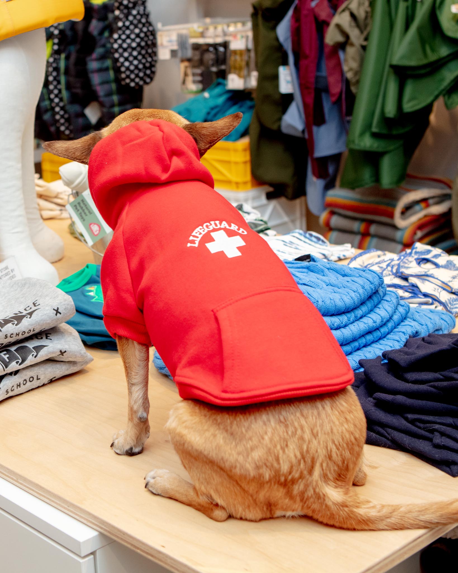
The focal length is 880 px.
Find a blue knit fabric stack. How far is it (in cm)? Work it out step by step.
Position in the image: (359, 310)
Edge pixels: (156, 353), (453, 326)
Span in the image = √((453 − 156)² + (353 − 326)²) = 298 px
Real span ≈ 45.0 cm
Distance = focal length × real span ÷ span in the image = 880 × 45.0 ÷ 298 = 132.9 cm
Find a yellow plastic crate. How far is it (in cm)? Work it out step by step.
Position in the image: (230, 165)
Edge pixels: (217, 142), (245, 190)
Span in the image = √((245 − 217)² + (190 − 142)²) = 56 px
Real span ≈ 14.3 cm
Distance = focal length × real span ÷ span in the image = 880 × 14.3 ÷ 56 = 224.7 cm
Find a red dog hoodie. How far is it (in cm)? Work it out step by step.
Position in the image: (201, 278)
Edge pixels: (100, 140), (290, 397)
Span in the image = √((290 − 100)² + (397 − 140)²) = 320 px
Real span ≈ 37.8 cm
Distance = focal length × real span ÷ span in the image = 880 × 37.8 ÷ 320 = 104.0 cm
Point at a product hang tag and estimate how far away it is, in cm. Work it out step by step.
Position in the image: (87, 218)
Edge pixels: (76, 197), (98, 239)
Span in the image = √((98 − 76)² + (239 − 197)²) = 47 px
Real span ≈ 8.5 cm
Distance = focal length × real span ÷ span in the image = 880 × 8.5 ÷ 47 = 159.1 cm
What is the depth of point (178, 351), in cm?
103.1
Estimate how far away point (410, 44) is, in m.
1.809
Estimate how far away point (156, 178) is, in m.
1.106
